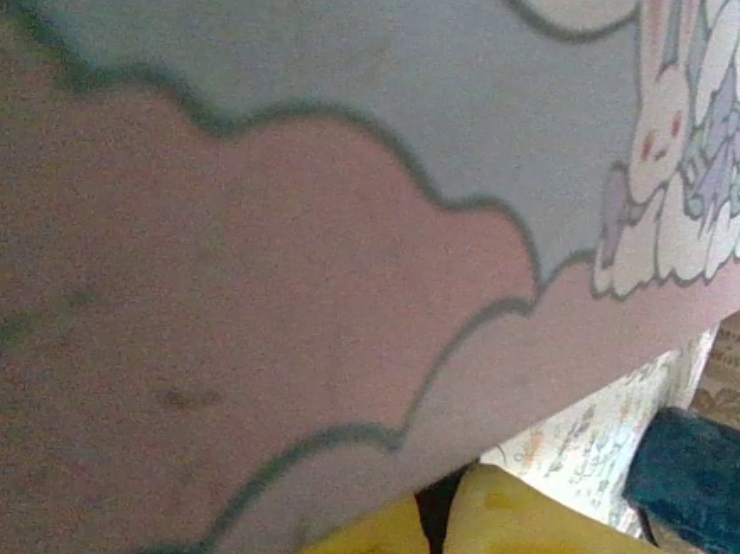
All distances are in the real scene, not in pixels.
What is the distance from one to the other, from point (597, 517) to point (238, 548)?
1.403 feet

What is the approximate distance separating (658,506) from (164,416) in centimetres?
47.4

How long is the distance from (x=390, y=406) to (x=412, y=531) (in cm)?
2.4

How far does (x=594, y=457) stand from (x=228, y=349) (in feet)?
1.180

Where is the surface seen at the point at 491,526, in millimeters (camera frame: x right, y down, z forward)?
(14, 28, 73)

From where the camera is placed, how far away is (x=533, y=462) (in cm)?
28.5

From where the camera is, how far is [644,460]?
0.444 m

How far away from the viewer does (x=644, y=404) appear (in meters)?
0.423

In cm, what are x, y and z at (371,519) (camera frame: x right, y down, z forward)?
(0.0, 2.8, 7.5)

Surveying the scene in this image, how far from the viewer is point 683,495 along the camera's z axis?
42.6 centimetres

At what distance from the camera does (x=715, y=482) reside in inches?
16.51

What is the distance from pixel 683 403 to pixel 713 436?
10.7cm

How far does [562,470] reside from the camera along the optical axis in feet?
1.063

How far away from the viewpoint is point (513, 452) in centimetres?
26.1

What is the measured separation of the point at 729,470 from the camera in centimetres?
42.0

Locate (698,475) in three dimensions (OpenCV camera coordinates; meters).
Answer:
(0.220, 0.133, 0.423)

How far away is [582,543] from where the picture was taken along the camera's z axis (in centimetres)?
7.0
